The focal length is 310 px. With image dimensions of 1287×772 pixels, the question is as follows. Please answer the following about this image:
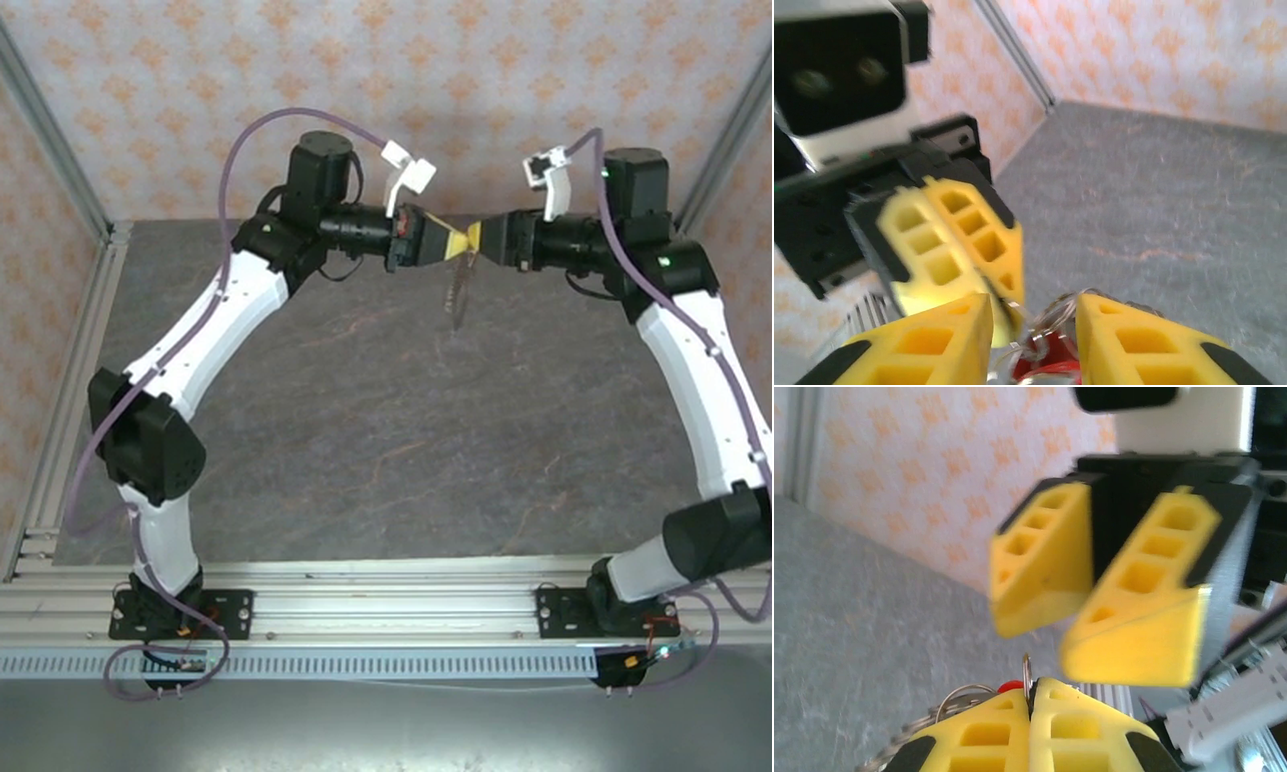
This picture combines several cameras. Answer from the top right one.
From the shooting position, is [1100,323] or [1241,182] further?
[1241,182]

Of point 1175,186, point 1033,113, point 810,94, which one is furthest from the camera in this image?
point 1033,113

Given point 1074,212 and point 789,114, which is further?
point 1074,212

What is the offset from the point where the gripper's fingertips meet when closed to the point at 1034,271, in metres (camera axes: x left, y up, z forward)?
(0.000, -0.115, 0.483)

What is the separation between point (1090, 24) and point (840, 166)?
59.0cm

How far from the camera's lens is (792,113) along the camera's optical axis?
0.315ft

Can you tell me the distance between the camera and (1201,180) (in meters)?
0.509

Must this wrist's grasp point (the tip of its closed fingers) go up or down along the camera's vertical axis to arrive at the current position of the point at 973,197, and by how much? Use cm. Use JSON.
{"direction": "up", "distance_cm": 3.2}

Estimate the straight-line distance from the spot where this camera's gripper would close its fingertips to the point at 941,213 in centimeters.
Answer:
5.0

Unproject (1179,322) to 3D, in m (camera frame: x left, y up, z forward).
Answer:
(-0.191, -0.173, 0.407)

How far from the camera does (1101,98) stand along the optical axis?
0.759m

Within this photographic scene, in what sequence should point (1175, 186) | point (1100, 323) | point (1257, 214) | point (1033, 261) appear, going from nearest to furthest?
point (1100, 323) < point (1257, 214) < point (1175, 186) < point (1033, 261)

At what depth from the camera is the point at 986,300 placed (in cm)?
8.4

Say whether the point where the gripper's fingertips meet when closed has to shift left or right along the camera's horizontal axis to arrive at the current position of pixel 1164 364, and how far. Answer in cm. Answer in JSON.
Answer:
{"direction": "right", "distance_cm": 2.4}

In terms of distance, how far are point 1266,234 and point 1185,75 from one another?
0.290 m

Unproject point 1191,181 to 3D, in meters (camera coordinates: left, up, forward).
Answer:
(-0.261, 0.014, 0.517)

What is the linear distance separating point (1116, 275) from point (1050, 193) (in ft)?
0.792

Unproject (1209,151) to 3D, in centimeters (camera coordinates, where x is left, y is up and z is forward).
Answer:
(-30.1, 6.6, 53.3)

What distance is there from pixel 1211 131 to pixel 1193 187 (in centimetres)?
12.4

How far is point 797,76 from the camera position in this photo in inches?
3.52

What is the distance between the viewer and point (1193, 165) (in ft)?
1.752

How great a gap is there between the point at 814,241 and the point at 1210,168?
0.545 m

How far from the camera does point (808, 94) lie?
0.312 ft

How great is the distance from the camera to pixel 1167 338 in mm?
66

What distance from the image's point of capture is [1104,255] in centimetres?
52.1

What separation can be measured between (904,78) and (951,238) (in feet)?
0.200

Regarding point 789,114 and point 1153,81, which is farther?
point 1153,81
